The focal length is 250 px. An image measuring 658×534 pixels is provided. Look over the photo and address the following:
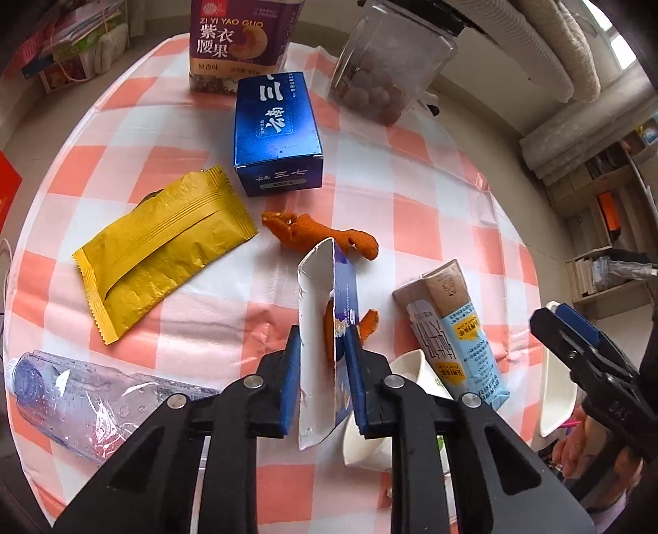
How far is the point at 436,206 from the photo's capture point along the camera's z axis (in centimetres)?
23.8

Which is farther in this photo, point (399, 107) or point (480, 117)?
point (480, 117)

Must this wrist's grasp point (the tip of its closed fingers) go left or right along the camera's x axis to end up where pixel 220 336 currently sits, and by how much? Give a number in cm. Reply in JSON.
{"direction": "left", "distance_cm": 6.5}

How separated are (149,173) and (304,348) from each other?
0.592 feet

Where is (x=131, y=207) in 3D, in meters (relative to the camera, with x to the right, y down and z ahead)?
(-0.146, -0.049, 0.147)

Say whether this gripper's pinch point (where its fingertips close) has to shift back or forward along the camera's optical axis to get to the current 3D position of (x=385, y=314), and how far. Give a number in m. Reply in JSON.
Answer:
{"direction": "forward", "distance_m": 0.057}

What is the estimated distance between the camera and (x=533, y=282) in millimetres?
278

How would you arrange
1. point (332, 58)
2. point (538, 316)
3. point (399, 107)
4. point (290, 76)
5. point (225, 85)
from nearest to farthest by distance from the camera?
point (538, 316) → point (290, 76) → point (225, 85) → point (399, 107) → point (332, 58)

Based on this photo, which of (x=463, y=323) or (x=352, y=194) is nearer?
(x=463, y=323)

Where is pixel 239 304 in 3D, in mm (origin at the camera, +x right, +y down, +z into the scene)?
(-54, 21, 155)

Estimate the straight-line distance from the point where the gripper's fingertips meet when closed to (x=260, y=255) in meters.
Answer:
0.07

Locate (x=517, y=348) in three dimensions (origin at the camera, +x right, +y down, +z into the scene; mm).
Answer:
(236, 93, 231)

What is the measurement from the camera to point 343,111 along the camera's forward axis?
0.23 meters

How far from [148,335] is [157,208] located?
8.4 cm

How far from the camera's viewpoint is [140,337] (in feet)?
0.42

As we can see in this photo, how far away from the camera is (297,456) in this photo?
0.455 ft

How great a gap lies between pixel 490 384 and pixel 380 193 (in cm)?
18.1

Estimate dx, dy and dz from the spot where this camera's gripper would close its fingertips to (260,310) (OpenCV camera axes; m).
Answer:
(-0.040, -0.010, 0.027)

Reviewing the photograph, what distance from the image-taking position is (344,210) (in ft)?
0.66

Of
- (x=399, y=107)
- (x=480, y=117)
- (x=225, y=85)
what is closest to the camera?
(x=225, y=85)

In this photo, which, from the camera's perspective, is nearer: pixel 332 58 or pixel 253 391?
pixel 253 391

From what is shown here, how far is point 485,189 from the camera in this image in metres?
0.27

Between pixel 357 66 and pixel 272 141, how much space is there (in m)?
0.15

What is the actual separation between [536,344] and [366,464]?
0.30m

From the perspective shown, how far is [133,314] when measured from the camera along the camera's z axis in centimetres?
12.6

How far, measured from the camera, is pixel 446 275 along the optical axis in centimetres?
15.0

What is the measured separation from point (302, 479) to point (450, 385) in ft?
0.41
